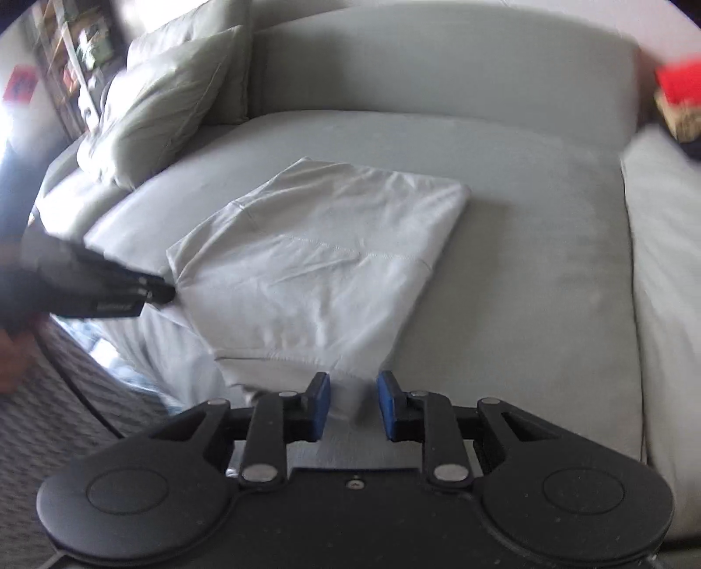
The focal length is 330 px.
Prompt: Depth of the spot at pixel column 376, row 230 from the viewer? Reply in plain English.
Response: Somewhere near 0.284 m.

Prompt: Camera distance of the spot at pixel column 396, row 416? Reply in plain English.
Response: Close to 0.093 m.

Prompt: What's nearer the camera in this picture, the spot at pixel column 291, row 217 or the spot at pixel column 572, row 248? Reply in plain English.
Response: The spot at pixel column 572, row 248, by the look of it.

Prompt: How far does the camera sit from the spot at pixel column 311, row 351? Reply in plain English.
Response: The camera is 0.182 m from the spot at pixel column 311, row 351.

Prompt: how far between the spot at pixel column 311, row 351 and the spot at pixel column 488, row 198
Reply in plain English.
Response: Around 0.254 m, point to point.

